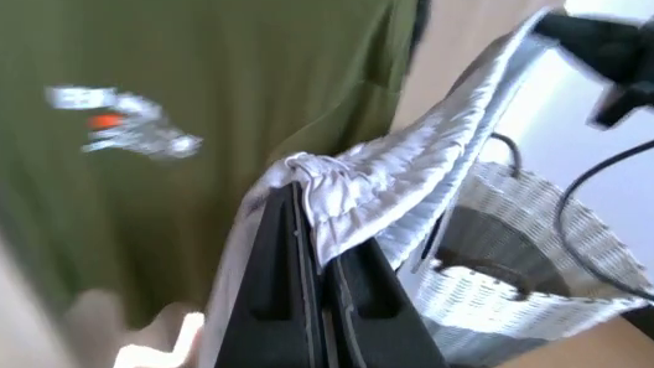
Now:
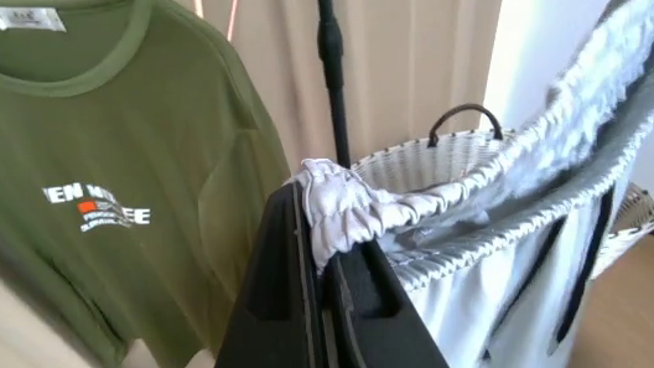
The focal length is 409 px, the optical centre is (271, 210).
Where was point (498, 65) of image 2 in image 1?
[518, 101]
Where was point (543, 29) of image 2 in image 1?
[575, 79]
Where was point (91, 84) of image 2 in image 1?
out of view
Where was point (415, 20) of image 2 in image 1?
[471, 30]
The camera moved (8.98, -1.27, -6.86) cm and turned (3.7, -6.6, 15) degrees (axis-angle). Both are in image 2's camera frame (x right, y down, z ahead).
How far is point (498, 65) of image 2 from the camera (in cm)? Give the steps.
In image 1: (518, 101)
Lens distortion: small
Corrected for the turn = (518, 101) rotated by (-3.7, 6.6, -15) degrees = (544, 52)
Shift in x = 544 - 498 = 46 px
Pixels from centre = 544 - 271 = 273 px
Depth = (focal length * move right - pixels from centre * move ahead) / shift = (409 * 8.98 - 273 * (-6.86)) / 46 = (3672.82 - (-1872.78)) / 46 = 5545.6 / 46 = 120.6 cm
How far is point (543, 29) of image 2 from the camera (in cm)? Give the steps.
In image 1: (575, 79)
Lens distortion: too large to triangulate
Estimated depth: about 101.3 cm
